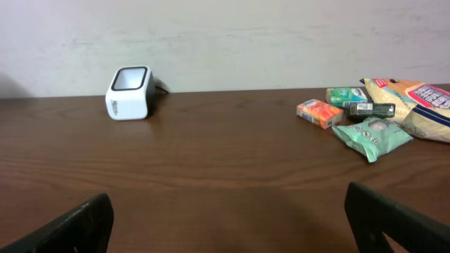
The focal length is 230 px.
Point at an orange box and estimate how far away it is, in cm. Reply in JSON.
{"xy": [319, 112], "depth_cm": 42.8}
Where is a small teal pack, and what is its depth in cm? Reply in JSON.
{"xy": [341, 97], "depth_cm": 47.4}
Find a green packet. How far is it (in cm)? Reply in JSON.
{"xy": [374, 136], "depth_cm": 35.3}
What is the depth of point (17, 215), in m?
0.30
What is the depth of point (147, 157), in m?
0.39
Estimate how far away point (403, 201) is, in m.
0.29
